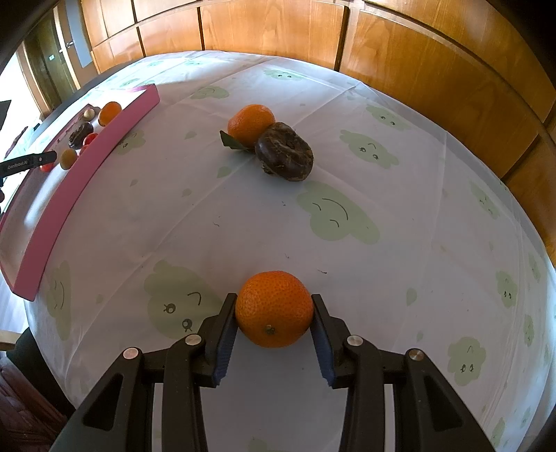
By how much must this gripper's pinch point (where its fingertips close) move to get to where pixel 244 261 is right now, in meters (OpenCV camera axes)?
(-0.020, -0.025, 0.004)

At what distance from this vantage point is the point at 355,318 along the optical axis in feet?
0.398

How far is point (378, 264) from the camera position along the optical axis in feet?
0.451

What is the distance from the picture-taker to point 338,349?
0.070 metres

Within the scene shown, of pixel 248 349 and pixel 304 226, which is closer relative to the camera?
pixel 248 349

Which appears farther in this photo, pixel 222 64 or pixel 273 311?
pixel 222 64

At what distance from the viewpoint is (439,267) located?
0.452 ft

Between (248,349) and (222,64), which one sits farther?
(222,64)

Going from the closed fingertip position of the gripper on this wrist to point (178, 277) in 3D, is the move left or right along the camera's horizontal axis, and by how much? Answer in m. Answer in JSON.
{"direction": "left", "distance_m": 0.062}

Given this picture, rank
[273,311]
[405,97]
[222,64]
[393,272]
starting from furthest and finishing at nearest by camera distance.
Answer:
[222,64] > [405,97] > [393,272] > [273,311]

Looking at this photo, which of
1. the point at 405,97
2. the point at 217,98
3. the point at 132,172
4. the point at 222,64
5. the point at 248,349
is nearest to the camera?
the point at 248,349

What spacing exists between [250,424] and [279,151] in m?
0.175

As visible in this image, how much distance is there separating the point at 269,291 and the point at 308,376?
0.061m

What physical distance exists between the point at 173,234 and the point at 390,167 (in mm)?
202

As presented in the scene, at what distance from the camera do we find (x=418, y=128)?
8.61 inches

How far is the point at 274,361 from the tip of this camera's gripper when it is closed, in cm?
3.7

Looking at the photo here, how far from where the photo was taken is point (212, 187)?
15.6cm

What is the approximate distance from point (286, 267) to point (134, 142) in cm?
21.1

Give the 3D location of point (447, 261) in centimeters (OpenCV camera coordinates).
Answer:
(15.1, 1.6, 14.0)

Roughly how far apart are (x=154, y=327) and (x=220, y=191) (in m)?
0.107

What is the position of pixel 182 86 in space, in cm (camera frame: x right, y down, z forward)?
(-14.0, -23.9, 24.0)

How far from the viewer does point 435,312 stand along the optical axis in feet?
0.402

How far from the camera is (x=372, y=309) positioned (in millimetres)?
124

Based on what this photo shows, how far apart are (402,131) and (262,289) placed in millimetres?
260

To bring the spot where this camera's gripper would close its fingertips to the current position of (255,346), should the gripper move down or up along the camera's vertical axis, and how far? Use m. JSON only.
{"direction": "down", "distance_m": 0.023}

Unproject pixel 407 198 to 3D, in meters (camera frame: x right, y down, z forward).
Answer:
(0.122, -0.041, 0.164)

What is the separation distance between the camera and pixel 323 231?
0.479 feet
